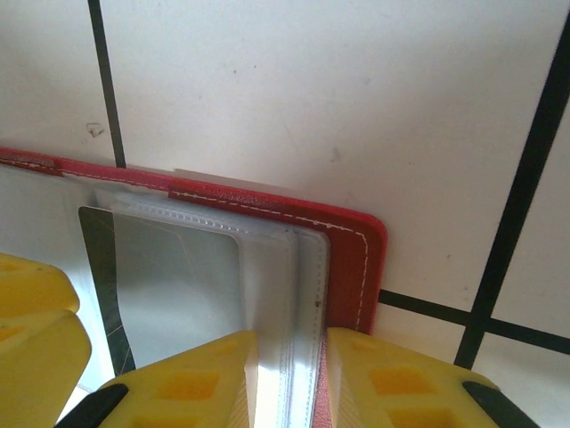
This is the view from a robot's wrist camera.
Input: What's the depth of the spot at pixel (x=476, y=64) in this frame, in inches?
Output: Roughly 2.3 in
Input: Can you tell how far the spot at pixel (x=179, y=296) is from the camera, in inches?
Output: Roughly 3.9 in
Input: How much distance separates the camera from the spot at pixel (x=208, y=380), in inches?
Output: Roughly 2.7 in
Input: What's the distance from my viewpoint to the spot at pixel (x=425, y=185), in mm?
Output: Roughly 70 mm
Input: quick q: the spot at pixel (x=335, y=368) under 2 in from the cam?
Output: No
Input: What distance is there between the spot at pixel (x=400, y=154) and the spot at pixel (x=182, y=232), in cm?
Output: Roughly 5.6 cm
